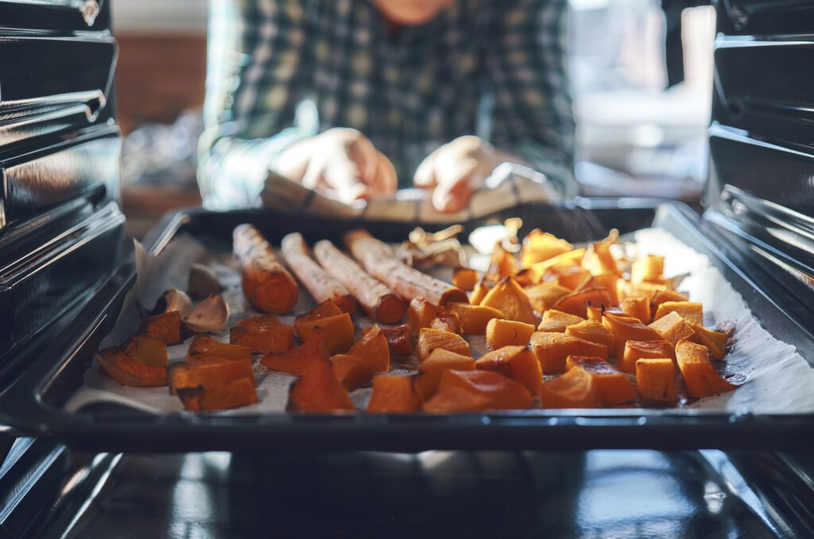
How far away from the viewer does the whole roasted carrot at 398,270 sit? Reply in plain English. From the viewpoint of this photo, the whole roasted carrot at 398,270 is 0.850m away.
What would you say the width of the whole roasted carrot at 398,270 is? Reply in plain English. The width of the whole roasted carrot at 398,270 is 0.020m.
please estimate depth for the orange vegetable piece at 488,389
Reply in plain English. Seen from the camera, the orange vegetable piece at 488,389 lies at a depth of 0.650m.
